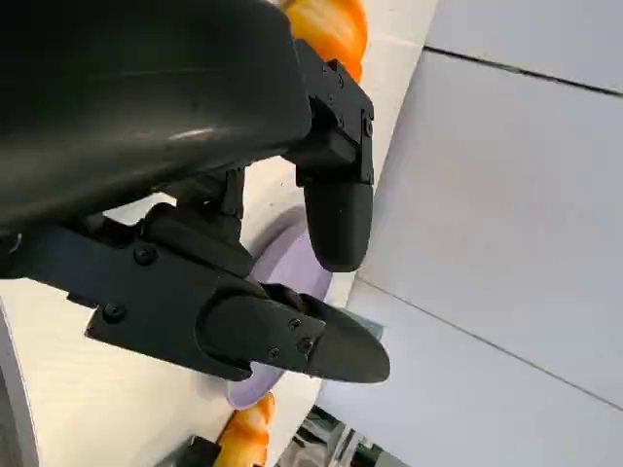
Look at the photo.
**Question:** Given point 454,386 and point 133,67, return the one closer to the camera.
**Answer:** point 133,67

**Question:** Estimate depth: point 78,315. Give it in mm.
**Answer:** 181

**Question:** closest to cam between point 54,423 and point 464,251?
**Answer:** point 54,423

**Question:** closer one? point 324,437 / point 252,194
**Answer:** point 252,194

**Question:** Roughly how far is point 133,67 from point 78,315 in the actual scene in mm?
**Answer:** 164

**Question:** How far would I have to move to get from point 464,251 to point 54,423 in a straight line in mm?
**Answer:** 546

